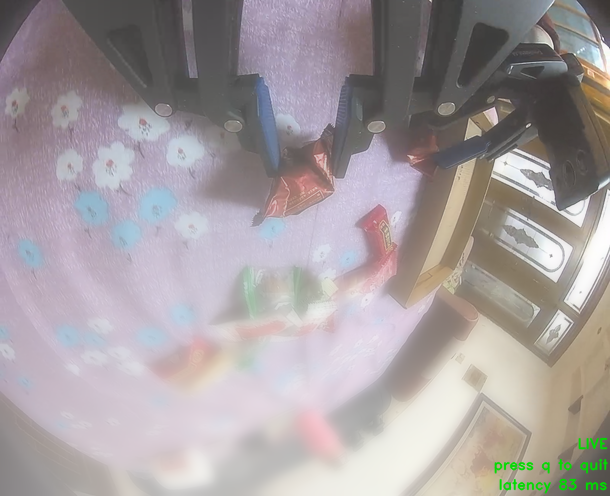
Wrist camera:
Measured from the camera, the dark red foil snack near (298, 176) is 0.110 m away.
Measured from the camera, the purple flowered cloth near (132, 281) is 0.115 m away.
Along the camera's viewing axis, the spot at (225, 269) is 0.157 m out.
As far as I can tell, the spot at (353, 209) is 0.206 m from the camera.
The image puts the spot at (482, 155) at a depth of 0.167 m.
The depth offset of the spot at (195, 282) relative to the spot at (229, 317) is -0.032 m.
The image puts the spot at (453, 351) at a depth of 1.171 m.
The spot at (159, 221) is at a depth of 0.115 m.
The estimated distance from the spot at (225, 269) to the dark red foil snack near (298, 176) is 0.089 m.
